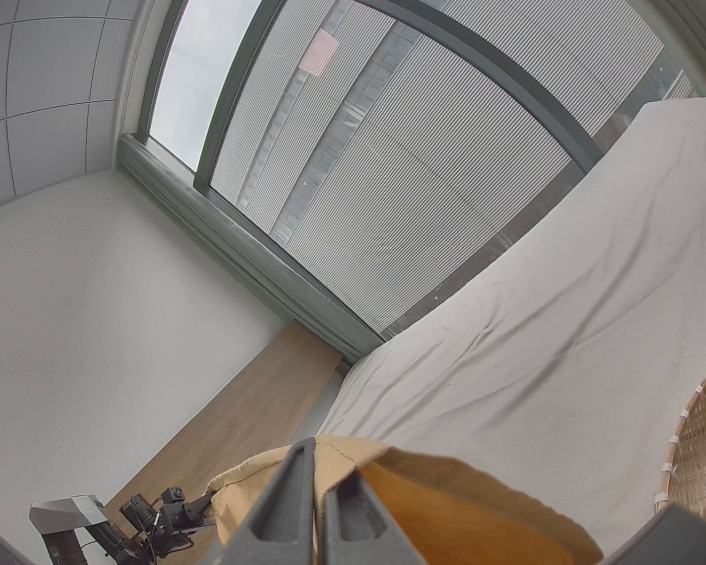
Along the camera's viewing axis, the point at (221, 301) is 142.5 centimeters out.
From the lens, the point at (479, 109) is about 93.6 centimeters away.
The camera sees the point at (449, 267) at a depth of 124.4 centimeters.
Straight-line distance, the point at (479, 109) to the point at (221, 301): 164.9 centimeters.
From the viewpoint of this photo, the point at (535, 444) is 31.7 centimeters away.
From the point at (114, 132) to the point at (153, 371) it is 189.3 centimeters.
